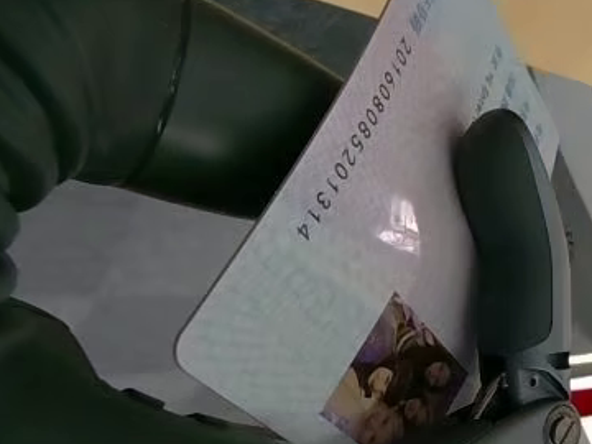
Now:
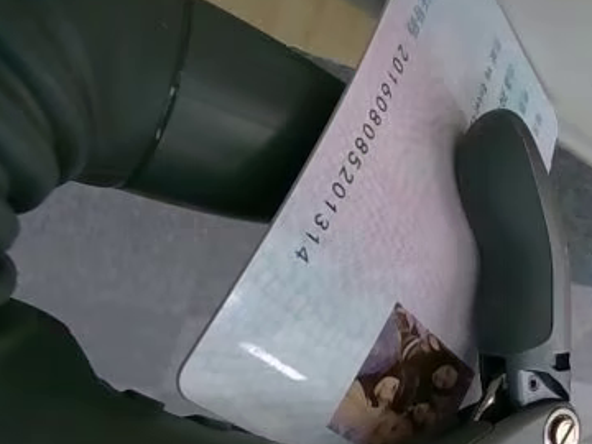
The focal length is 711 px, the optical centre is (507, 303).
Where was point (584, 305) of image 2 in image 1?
hidden
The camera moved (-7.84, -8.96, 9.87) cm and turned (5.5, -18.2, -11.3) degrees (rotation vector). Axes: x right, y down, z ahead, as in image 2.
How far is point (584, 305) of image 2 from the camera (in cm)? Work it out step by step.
Match in image 1: hidden, so can't triangulate
Estimated depth: about 178.0 cm
